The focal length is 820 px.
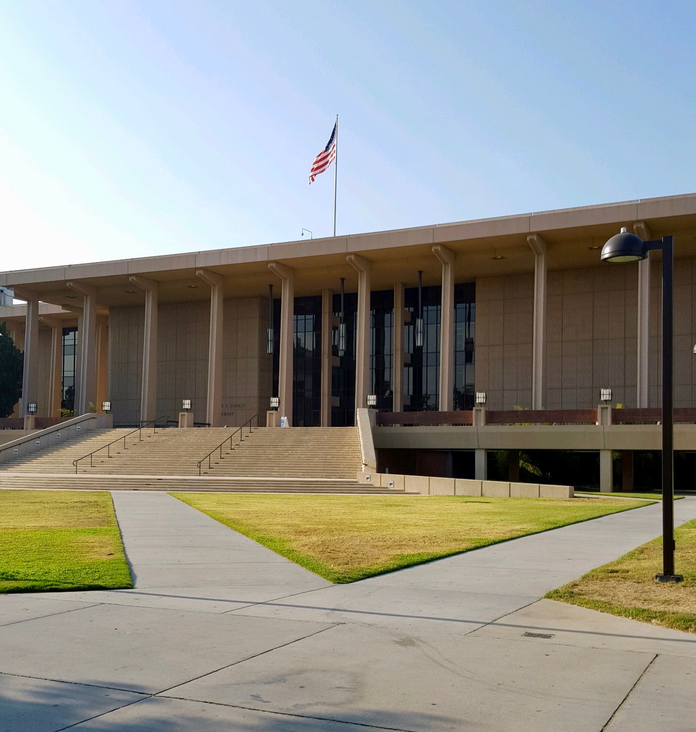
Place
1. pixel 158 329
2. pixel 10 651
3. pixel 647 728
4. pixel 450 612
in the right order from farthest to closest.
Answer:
pixel 158 329 > pixel 450 612 > pixel 10 651 > pixel 647 728

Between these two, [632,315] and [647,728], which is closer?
[647,728]

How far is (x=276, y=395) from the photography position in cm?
6306

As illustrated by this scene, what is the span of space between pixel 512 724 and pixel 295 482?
95.7 ft

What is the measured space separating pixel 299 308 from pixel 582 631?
56.2m

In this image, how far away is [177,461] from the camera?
42344mm

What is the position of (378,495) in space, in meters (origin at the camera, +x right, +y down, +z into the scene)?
(1.13, 4.78, 30.14)

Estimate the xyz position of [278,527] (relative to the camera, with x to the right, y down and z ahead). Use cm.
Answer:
(-140, 325, 1650)

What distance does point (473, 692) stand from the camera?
5578mm

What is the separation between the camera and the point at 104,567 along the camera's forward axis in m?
11.0

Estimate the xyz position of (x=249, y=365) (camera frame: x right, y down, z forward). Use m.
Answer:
(-7.42, -0.05, 61.69)

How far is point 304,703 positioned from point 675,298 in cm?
4635

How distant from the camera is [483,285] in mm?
54875

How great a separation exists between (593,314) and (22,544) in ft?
142

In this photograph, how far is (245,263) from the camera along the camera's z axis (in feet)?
172

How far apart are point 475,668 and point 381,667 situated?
2.31 ft

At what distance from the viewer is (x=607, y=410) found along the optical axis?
127 feet

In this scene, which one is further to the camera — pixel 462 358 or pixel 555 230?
pixel 462 358

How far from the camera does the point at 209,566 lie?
448 inches

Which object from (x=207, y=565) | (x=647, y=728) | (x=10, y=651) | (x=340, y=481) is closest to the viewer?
(x=647, y=728)

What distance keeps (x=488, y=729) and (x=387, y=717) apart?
624 millimetres

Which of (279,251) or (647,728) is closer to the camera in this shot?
(647,728)

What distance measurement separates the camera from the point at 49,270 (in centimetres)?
5800
